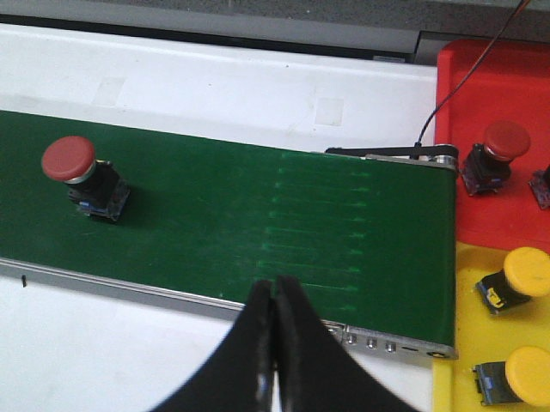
| pixel (182, 239) depth (from camera) (millimetres) | 348 |
| pixel (77, 175) distance from lens (millimetres) | 307 |
| pixel (182, 239)–pixel (467, 196) distance (millimetres) | 278 |
| distant one of pixel (308, 279), pixel (467, 196) | pixel (467, 196) |
| direct distance pixel (273, 251)–pixel (77, 175) (millimetres) | 156 |
